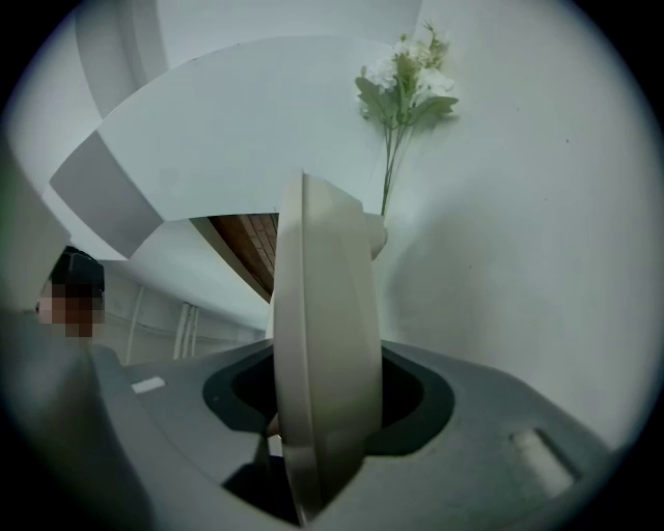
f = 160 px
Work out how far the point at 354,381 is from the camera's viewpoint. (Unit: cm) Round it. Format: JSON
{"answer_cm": 6}
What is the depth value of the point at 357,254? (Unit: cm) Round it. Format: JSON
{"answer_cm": 9}
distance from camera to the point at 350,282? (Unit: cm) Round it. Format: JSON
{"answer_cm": 8}
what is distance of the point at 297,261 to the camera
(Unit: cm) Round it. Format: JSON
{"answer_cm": 7}
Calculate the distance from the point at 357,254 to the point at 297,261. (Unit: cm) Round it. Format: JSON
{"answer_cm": 3}
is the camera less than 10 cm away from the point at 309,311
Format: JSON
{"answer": true}
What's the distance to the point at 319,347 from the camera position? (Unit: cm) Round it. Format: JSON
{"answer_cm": 6}
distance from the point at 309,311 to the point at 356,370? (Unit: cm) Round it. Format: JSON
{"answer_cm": 3}
